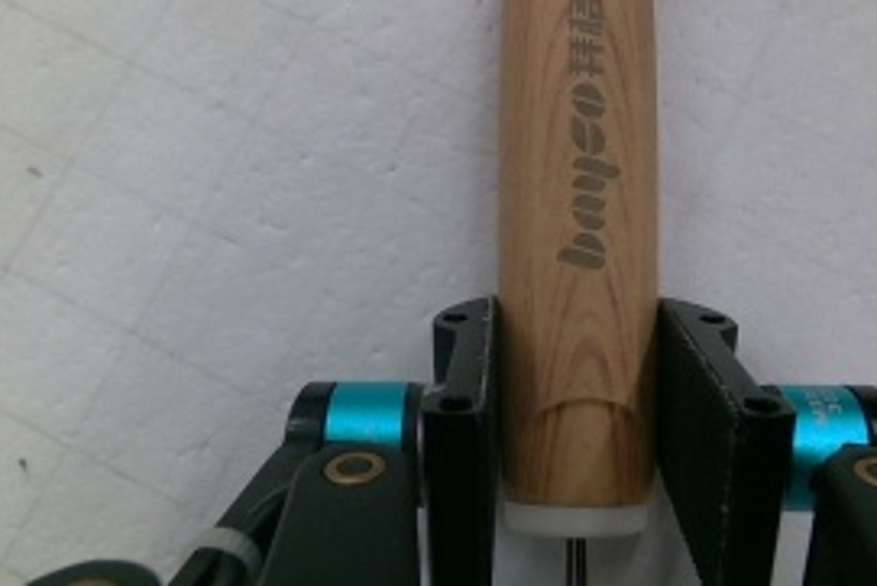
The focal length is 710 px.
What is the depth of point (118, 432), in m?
0.109
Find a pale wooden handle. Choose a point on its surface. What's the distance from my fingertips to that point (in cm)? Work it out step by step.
Where the fingertips would meet: pixel (571, 373), depth ≈ 11.4 cm
Pale wooden handle: pixel (580, 118), depth ≈ 8.5 cm
Ahead = object depth - fingertip depth = 8.5 - 11.4 = -2.9 cm
Right of the fingertips ≈ -0.1 cm
Down from the fingertips ≈ -3.3 cm
Straight-line distance = sqrt(ahead^2 + right^2 + down^2) = sqrt((-2.9)^2 + (-0.1)^2 + (-3.3)^2) = 4.4 cm
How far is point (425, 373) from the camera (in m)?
0.111
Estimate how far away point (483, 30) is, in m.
0.120
